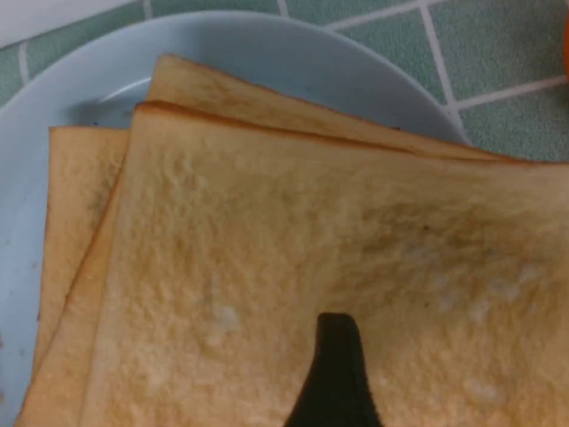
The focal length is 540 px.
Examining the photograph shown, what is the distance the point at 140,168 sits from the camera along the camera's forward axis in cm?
15.0

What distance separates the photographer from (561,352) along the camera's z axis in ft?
0.396

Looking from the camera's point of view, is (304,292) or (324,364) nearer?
(324,364)

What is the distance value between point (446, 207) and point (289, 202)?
0.129 feet

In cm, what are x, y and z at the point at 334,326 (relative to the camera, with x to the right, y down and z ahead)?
(1.0, 2.2, 10.7)

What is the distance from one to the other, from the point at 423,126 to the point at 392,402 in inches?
3.87

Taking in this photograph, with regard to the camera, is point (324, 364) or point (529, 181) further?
point (529, 181)

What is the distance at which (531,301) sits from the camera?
12.5cm

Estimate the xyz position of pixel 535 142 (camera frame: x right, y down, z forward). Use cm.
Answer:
(9.1, -2.6, 20.1)

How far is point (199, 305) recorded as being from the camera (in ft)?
0.464

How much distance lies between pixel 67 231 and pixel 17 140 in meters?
0.051

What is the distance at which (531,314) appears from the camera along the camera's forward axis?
0.124 meters

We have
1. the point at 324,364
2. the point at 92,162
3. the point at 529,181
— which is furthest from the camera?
the point at 92,162

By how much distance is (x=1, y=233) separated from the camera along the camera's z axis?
20.5 centimetres

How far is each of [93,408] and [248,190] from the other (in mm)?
69

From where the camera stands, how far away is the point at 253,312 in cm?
13.9

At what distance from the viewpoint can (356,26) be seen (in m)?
0.214

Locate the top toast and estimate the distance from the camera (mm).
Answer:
[299,225], 141 mm
